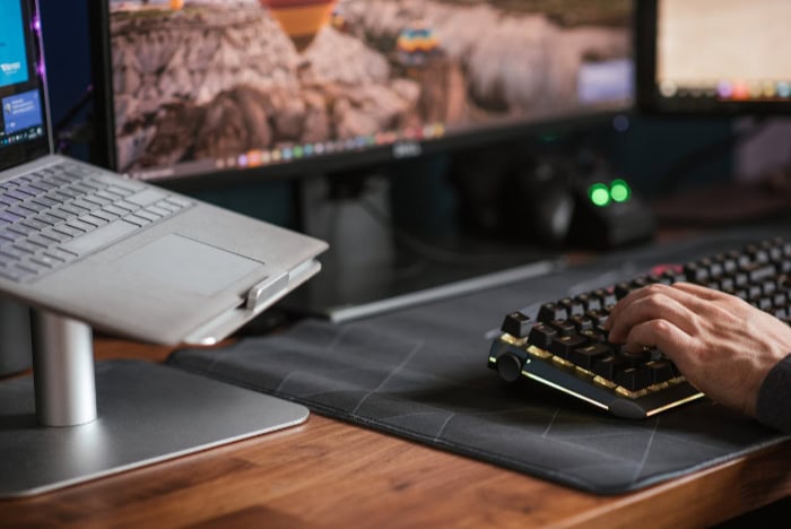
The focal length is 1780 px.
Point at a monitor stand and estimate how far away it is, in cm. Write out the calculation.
Location: (389, 260)
Edges: (301, 228), (558, 267)
Size in the image = √((558 − 301)² + (267 − 228)²) = 260 px
True size ≈ 25.3 cm
Distance = focal length × true size ÷ size in the image = 1780 × 25.3 ÷ 260 = 173.2 cm
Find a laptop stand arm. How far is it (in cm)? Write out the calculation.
Location: (62, 370)
Edges: (55, 314), (69, 425)
Size in the image = √((69 − 55)² + (425 − 314)²) = 112 px
True size ≈ 8.2 cm
Distance = focal length × true size ÷ size in the image = 1780 × 8.2 ÷ 112 = 130.3 cm
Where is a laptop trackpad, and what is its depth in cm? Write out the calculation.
Location: (187, 265)
Edges: (118, 259), (260, 268)
Size in the image = √((260 − 118)² + (268 − 259)²) = 142 px
True size ≈ 10.3 cm
Distance = focal length × true size ÷ size in the image = 1780 × 10.3 ÷ 142 = 129.1 cm
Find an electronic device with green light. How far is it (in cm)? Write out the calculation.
Location: (609, 216)
Edges: (574, 211), (654, 220)
Size in the image = √((654 − 574)² + (220 − 211)²) = 81 px
True size ≈ 8.4 cm
Distance = focal length × true size ÷ size in the image = 1780 × 8.4 ÷ 81 = 184.6 cm
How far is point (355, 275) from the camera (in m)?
1.708
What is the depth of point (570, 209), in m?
1.870
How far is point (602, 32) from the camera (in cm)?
192.1
